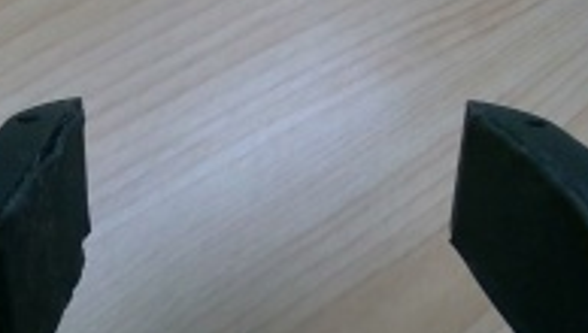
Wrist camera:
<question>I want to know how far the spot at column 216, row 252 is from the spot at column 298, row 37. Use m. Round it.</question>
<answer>approx. 0.07 meters</answer>
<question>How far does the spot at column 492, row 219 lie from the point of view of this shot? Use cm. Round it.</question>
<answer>approx. 9 centimeters</answer>
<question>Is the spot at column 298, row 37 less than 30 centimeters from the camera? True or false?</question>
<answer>true</answer>
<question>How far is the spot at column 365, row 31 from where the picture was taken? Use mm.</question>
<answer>approx. 188 millimeters</answer>
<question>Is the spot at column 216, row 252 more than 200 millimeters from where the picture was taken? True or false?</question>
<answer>false</answer>
